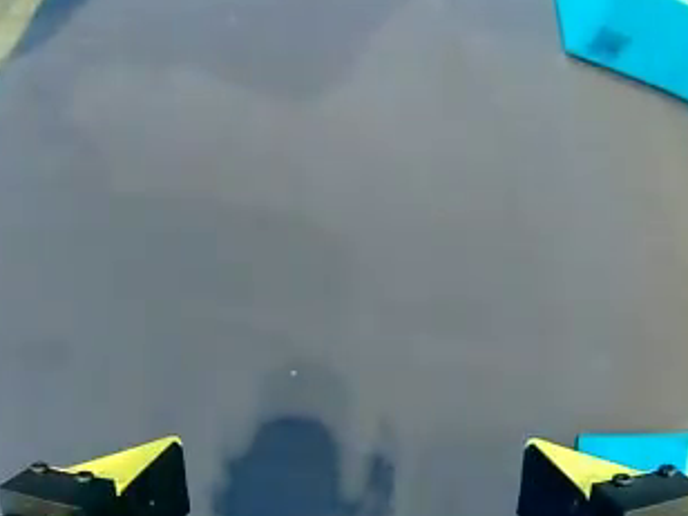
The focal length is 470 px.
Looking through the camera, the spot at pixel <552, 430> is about 35 centimeters away.
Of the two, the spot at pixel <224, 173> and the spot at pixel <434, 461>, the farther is the spot at pixel <224, 173>.
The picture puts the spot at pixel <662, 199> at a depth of 42 centimeters.
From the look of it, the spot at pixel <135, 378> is 34 centimeters from the camera.
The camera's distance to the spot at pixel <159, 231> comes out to 37 centimeters.
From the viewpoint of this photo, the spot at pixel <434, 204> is 39 centimeters away.
